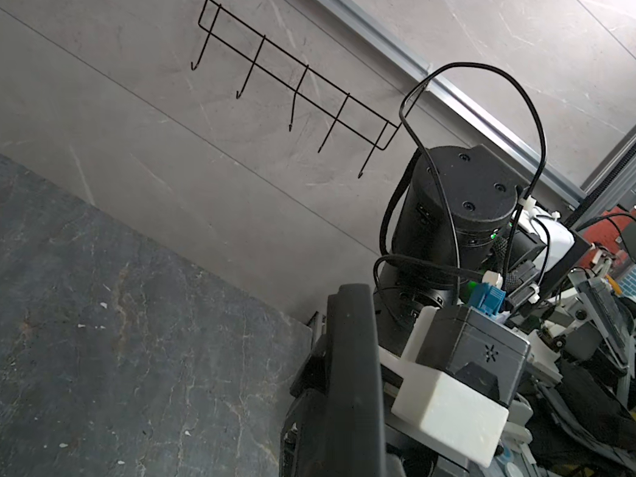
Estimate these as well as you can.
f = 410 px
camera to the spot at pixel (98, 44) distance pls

691 mm

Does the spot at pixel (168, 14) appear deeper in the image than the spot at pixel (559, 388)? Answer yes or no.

No

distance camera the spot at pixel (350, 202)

758 mm

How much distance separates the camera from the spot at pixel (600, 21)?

604 mm

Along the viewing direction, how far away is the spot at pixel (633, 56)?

615 mm

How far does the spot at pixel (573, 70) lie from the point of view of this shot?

634 mm

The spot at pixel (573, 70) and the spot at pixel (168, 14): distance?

646 mm

